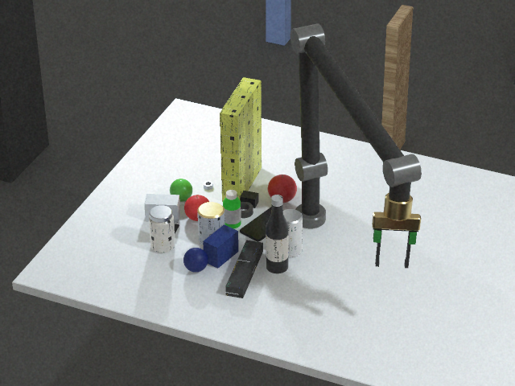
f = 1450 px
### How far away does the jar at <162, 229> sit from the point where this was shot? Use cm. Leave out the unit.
393

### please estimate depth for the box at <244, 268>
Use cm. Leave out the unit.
387

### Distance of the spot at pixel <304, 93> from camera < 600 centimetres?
Yes

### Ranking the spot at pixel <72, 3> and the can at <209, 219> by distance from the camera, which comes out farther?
spot at pixel <72, 3>

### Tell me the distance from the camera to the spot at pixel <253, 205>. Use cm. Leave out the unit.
414

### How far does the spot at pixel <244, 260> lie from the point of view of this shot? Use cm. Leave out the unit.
390

